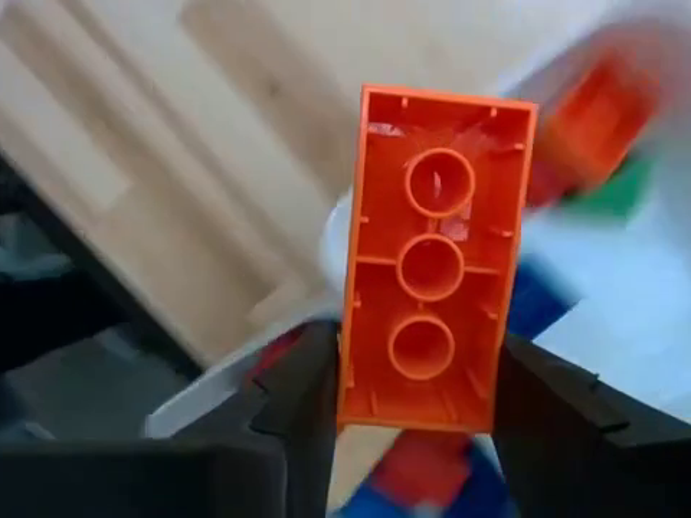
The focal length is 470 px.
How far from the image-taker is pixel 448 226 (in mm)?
95

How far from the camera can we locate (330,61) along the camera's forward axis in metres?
0.231

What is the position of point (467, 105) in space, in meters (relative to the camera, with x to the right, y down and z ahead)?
(0.022, -0.028, 0.085)

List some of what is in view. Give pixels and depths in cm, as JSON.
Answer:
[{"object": "long orange brick", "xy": [435, 259], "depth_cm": 9.3}]

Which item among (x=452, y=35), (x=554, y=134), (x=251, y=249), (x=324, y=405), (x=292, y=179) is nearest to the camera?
(x=324, y=405)

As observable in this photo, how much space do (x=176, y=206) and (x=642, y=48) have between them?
250mm

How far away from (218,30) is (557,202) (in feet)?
0.614

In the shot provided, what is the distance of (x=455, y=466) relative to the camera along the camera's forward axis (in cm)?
25.5

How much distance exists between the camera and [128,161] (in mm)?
279

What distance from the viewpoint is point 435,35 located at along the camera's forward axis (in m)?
0.215

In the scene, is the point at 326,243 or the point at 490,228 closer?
the point at 490,228

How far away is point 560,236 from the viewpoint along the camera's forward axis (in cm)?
22.9

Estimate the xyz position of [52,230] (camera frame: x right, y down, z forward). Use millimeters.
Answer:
(-188, -18, 308)

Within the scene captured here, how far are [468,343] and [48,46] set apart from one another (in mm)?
289

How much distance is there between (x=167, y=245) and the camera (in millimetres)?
291

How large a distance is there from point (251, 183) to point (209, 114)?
42mm

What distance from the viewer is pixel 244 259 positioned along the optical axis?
0.922ft

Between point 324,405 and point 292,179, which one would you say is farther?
point 292,179
